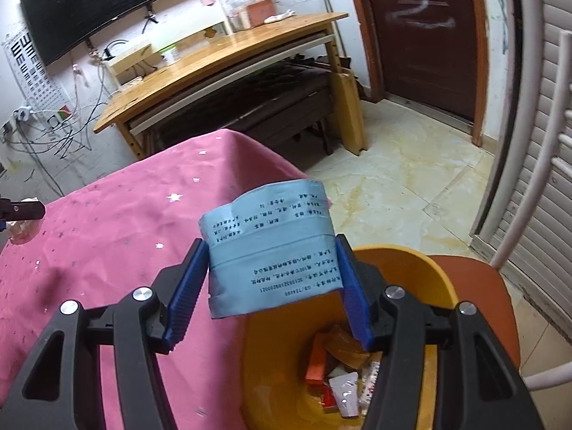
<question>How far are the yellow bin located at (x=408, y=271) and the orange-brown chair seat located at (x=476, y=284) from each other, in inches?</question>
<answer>About 10.0 inches.</answer>
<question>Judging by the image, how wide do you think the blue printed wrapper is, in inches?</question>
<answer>About 2.1 inches.</answer>
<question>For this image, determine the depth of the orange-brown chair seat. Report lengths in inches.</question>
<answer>About 13.2 inches.</answer>
